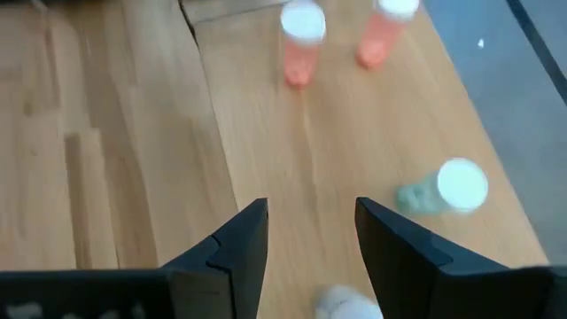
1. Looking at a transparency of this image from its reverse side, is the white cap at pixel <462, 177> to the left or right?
Left.
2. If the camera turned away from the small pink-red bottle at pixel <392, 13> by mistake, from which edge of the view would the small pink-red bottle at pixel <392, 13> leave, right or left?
Right.
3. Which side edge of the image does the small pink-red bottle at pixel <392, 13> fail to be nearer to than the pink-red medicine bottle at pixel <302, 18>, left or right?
Left.
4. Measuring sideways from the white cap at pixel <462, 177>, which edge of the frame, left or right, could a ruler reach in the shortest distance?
Right.
